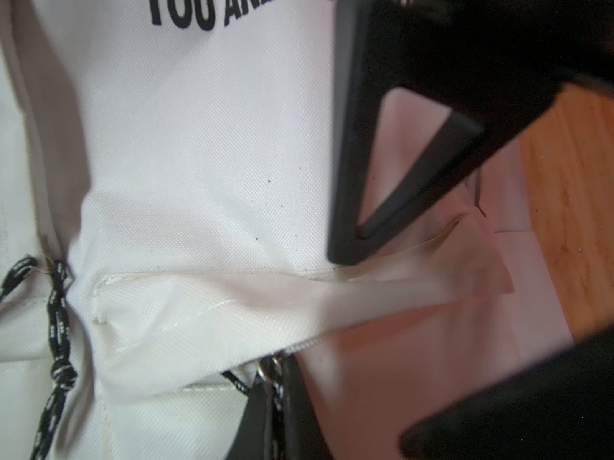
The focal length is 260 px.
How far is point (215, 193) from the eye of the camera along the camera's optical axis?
11.4 centimetres

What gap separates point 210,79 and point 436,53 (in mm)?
101

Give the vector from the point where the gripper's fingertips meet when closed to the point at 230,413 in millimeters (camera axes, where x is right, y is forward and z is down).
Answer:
(-20, 12, 24)

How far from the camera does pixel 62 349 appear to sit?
0.342ft

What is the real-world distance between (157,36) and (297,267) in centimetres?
13.3

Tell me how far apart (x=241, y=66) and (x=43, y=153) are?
0.107m

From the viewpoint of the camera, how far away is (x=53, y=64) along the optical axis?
0.374 feet

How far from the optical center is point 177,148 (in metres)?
0.118

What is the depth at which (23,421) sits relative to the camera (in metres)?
0.102

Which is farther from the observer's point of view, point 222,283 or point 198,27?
point 198,27

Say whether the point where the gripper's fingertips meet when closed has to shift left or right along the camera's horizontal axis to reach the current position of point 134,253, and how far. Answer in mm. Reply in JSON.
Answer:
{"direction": "left", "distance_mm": 64}

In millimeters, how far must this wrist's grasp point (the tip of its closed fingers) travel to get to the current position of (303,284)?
31

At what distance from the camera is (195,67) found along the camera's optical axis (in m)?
0.123

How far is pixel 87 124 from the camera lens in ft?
0.391

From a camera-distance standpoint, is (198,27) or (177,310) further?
(198,27)

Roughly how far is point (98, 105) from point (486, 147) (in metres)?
0.170

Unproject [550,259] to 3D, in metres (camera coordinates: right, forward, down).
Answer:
(0.233, 0.280, 0.026)

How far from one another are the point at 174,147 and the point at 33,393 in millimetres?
123

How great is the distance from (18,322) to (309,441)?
0.479 feet

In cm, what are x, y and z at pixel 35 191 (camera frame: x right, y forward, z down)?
(-12.9, 10.7, -1.7)

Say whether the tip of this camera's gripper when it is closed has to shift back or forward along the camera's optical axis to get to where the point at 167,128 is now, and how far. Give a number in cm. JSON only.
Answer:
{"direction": "forward", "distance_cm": 2.6}

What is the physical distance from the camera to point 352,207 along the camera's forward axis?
0.089 meters

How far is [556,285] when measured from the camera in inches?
10.81

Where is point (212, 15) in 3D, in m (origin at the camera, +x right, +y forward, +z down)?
(-0.049, 0.126, -0.105)
